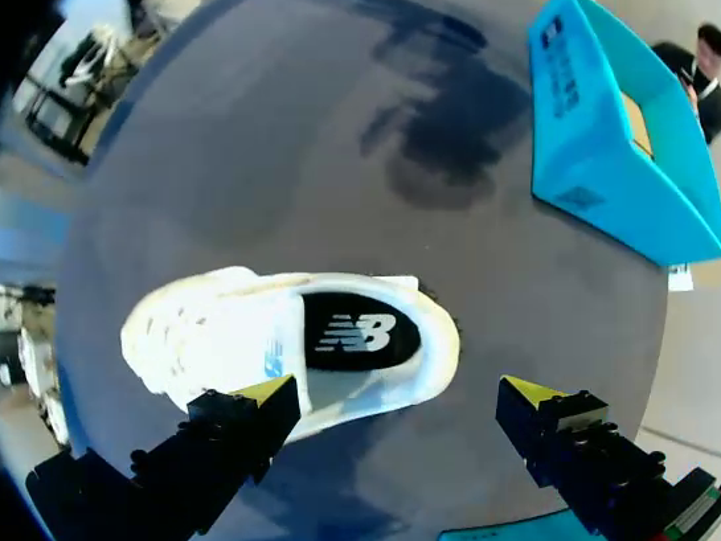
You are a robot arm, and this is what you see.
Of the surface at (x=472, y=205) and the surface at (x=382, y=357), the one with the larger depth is the surface at (x=472, y=205).
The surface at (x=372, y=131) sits 25.6 cm from the camera.
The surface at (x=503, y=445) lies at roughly 22.5 cm from the camera.
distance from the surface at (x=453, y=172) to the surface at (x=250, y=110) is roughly 23.2 cm
